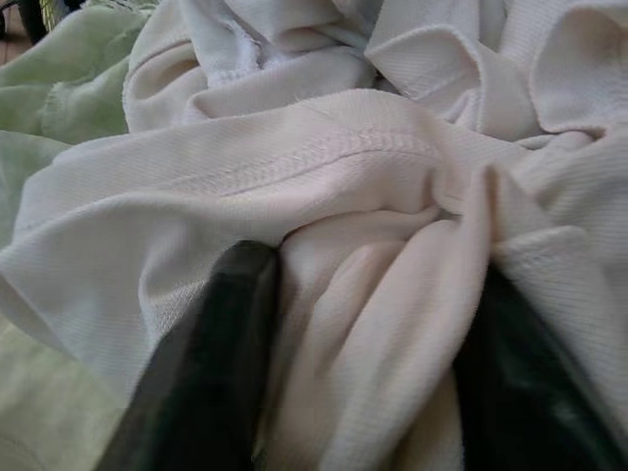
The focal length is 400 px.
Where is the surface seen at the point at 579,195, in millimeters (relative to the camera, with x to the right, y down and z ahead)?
(51, -6, 76)

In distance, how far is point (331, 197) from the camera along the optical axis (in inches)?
3.31

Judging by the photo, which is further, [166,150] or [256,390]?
[166,150]

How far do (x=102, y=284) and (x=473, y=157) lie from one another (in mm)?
94

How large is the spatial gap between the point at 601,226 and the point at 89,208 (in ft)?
0.36

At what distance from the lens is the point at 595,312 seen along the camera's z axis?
62 mm

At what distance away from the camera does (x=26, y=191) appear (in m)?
0.11

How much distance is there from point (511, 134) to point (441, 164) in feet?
0.08

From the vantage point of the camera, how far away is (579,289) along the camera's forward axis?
0.06 meters

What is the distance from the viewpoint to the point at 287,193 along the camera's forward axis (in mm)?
88

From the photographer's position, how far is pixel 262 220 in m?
0.09

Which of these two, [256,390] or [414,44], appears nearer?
[256,390]

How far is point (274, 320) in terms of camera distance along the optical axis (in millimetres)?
79

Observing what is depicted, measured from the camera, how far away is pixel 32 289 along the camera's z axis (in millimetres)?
100

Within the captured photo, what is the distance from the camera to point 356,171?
0.08 m

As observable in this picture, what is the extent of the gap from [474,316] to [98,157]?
97 mm

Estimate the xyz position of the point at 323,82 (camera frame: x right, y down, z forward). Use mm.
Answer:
(3, -44, 120)

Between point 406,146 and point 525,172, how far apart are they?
24 mm

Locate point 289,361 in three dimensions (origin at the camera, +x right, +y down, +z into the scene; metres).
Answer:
(-0.004, 0.024, 0.073)

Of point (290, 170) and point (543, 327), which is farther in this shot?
point (290, 170)

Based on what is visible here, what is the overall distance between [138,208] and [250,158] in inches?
1.12
